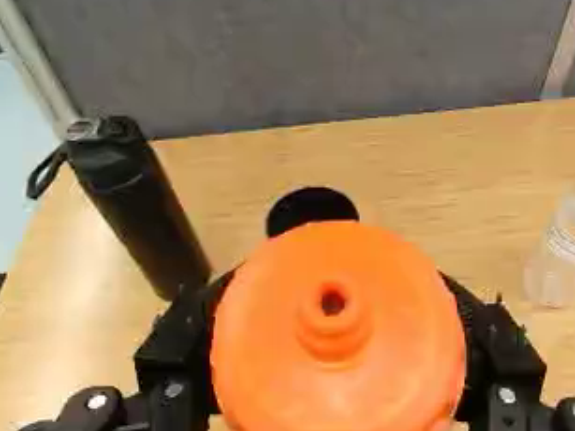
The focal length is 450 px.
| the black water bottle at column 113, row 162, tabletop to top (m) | 0.252 |
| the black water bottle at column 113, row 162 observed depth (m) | 0.394 |
